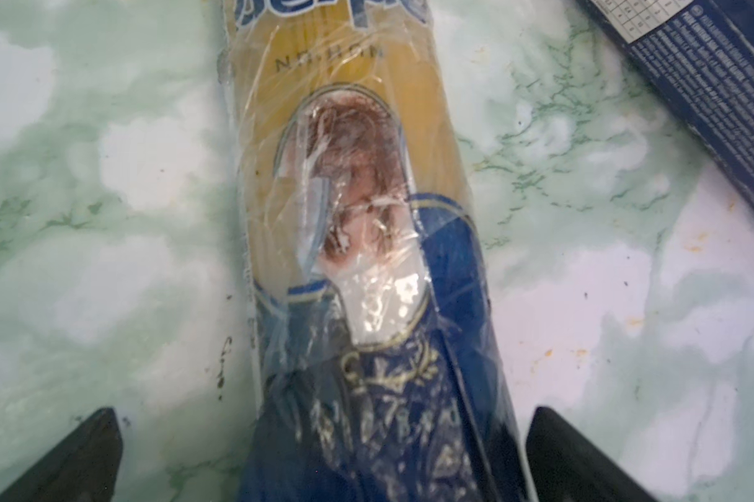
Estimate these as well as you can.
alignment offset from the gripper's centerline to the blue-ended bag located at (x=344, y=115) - 0.6 centimeters to the right / 5.8 centimeters up
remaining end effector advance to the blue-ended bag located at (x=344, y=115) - 3.3 centimeters
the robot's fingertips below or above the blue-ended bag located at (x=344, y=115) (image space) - below
